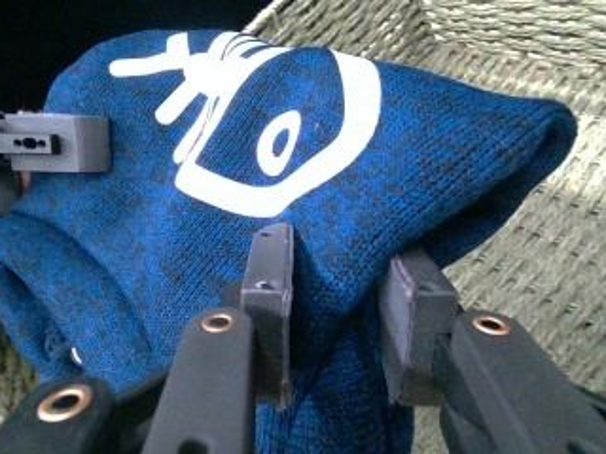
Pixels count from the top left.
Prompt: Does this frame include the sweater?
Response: Yes

